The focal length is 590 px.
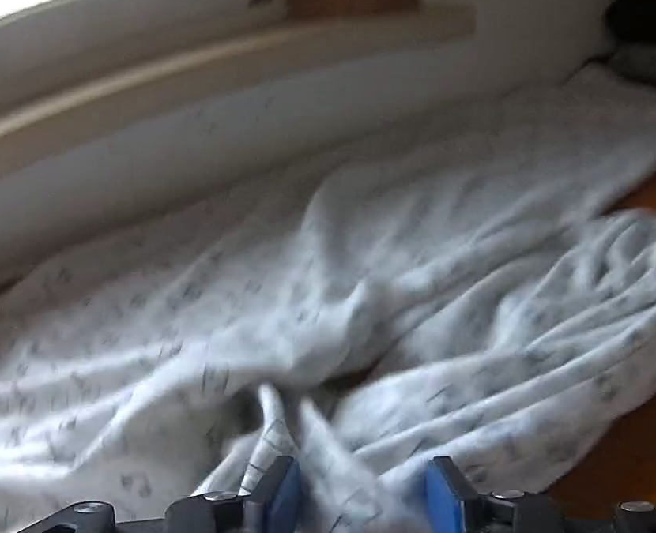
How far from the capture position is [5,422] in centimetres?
22.6

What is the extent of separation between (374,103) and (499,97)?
0.145 m

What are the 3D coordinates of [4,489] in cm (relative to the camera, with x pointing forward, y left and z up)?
(19.0, 12.7, -8.2)

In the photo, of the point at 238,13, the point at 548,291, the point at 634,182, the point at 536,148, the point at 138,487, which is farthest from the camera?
the point at 238,13

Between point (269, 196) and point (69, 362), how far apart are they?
7.59 inches

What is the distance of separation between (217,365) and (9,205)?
0.263 meters

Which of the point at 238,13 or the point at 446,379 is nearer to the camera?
the point at 446,379

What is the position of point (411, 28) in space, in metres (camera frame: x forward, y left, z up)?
(0.459, -0.067, 0.200)

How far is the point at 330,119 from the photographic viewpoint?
49.1 centimetres

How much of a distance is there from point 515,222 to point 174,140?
0.255 metres

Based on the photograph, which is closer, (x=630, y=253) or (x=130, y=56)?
(x=630, y=253)

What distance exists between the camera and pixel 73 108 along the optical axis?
0.344m

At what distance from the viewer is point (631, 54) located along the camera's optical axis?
607 mm

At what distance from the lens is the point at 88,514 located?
0.281ft

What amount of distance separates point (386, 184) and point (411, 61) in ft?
0.583

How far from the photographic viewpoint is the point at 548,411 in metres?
0.169

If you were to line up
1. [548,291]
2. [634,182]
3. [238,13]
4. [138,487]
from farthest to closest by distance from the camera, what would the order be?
1. [238,13]
2. [634,182]
3. [548,291]
4. [138,487]

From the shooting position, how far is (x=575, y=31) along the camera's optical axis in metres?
0.614

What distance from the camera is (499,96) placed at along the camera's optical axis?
57.0 cm

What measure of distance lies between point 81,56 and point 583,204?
41.1 cm

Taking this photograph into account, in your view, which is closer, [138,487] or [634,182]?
[138,487]

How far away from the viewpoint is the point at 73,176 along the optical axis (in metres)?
0.394

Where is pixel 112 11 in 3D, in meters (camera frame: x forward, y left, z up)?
(0.451, 0.187, 0.224)
